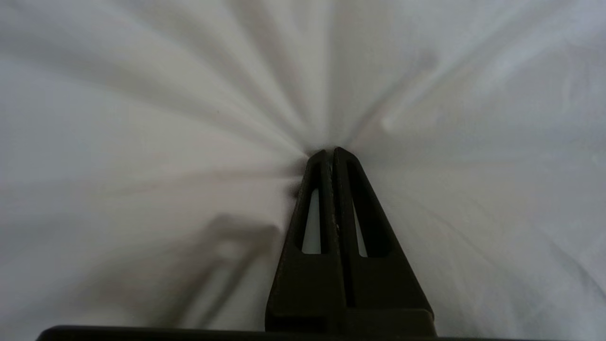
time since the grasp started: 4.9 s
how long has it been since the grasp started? 4.9 s
Is the surface at (x=343, y=107) nearer the camera than the surface at (x=263, y=171) is? Yes.
Can you tell how far the duvet seen at (x=189, y=119) is from the camera? No need to be exact. 14 cm.
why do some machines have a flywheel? a flywheel stores rotational energy and helps keep the machine's speed steady.
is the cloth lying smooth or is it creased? creased
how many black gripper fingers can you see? two
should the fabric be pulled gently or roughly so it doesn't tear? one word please gently
